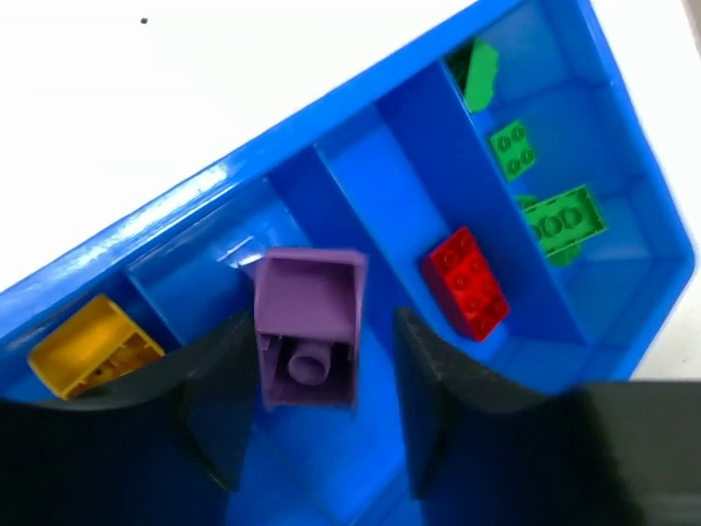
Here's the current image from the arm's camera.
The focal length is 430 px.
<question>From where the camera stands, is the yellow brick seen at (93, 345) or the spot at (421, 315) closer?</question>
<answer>yellow brick seen at (93, 345)</answer>
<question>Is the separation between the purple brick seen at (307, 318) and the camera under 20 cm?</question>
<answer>Yes.</answer>
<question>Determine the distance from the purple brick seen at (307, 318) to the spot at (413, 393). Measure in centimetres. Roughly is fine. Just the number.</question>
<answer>4</answer>
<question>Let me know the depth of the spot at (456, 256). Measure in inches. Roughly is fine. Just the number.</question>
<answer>10</answer>
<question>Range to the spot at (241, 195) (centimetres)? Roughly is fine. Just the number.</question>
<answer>21</answer>
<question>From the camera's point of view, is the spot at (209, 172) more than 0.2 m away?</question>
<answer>No.</answer>
